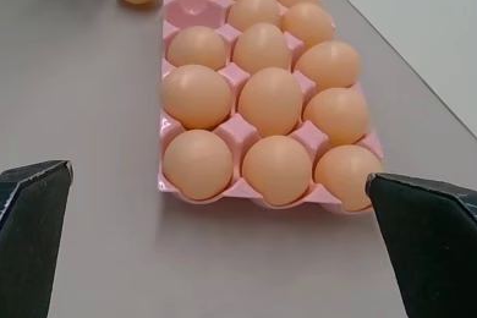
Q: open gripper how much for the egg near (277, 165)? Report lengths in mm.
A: 38 millimetres
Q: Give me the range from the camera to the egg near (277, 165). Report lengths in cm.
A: 26.1 centimetres
